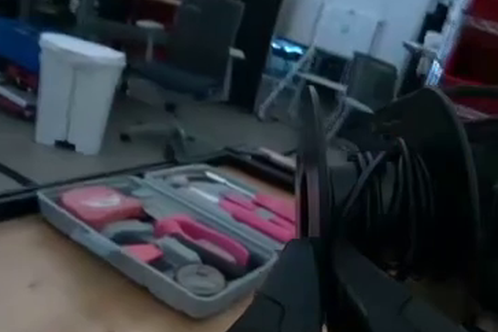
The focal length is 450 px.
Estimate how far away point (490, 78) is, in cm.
178.2
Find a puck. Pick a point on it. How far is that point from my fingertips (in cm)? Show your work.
Where the fingertips would meet: at (325, 259), depth ≈ 11.0 cm
Puck: at (200, 279), depth ≈ 35.7 cm
Forward = object depth - fingertip depth = 35.7 - 11.0 = 24.7 cm
Right of the fingertips ≈ -7.7 cm
Down from the fingertips ≈ 5.9 cm
Total distance = sqrt(forward^2 + right^2 + down^2) = sqrt(24.7^2 + (-7.7)^2 + 5.9^2) = 26.5 cm
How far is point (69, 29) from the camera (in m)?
3.220
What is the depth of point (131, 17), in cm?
355.1
